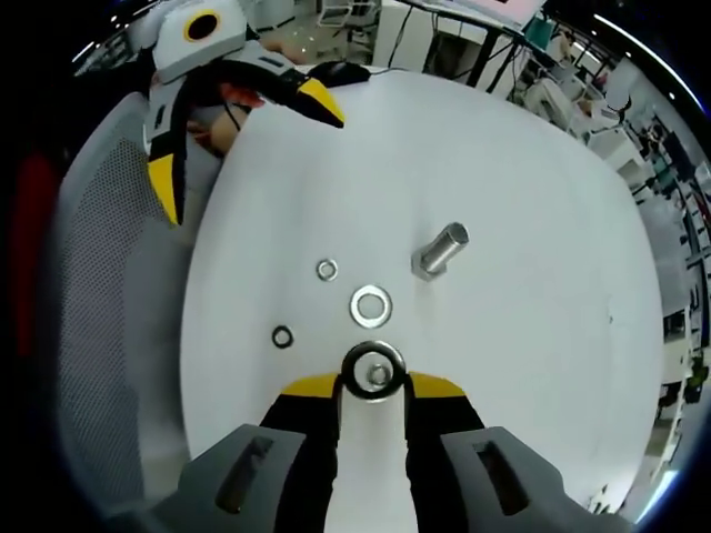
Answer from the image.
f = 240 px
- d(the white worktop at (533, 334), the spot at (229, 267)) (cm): 32.1
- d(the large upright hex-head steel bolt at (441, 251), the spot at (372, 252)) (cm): 6.7
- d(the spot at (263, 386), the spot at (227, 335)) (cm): 5.5
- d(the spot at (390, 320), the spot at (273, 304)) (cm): 10.1
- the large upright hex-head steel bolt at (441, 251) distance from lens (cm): 16.8
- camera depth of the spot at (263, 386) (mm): 169
